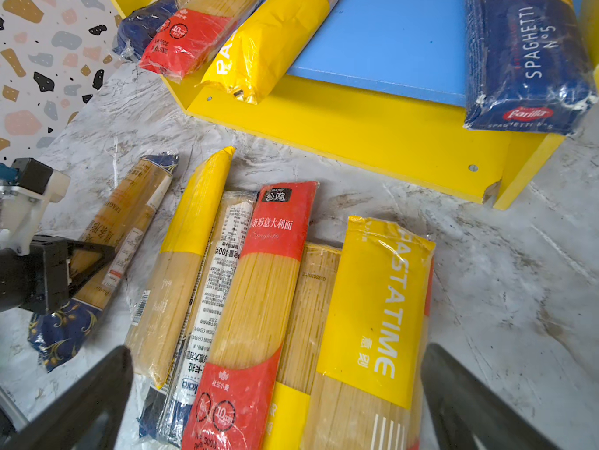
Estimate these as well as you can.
If the robot picked up the Barilla pack @ (530, 91) and set it down at the red-ended pack @ (192, 34), would the object move farther from the camera or closer to the camera? Answer: Farther
To bring the red-ended pack @ (192, 34) to the Barilla pack @ (530, 91), is the motion to the right or to the left in the image? Answer: Right
